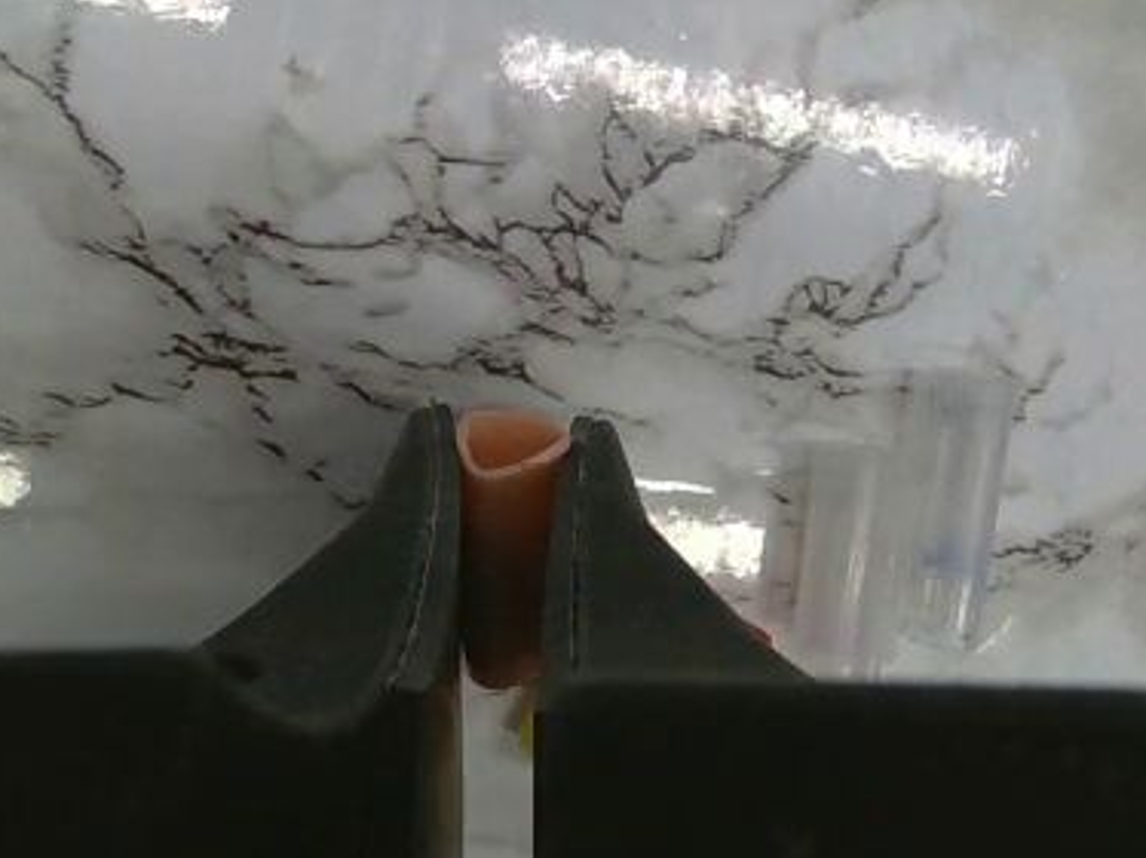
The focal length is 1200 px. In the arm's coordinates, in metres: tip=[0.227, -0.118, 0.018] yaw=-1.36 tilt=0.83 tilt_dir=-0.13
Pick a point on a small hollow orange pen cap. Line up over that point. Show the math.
Small hollow orange pen cap: pixel (513, 537)
Spot straight below the gripper: (510, 439)
Gap right in the picture ≈ -0.010 m
Gap up in the picture ≈ -0.003 m
Picture right, in the arm's axes = (cos(yaw), sin(yaw)) = (cos(-1.36), sin(-1.36)) = (0.209, -0.978)
Picture up, in the arm's axes = (-sin(yaw), cos(yaw)) = (0.978, 0.209)
Move = gap right × picture right + gap up × picture up = -0.010 × (0.209, -0.978) + (-0.003) × (0.978, 0.209) = (-0.005, 0.009) m
New position = tip + move = (0.227, -0.118) + (-0.005, 0.009) = (0.222, -0.109) m
Length of the move = √((-0.005)² + 0.009²) = 0.010 m
Lined up before moving (within 0.02 m)? 0.010 < 0.02, so yes
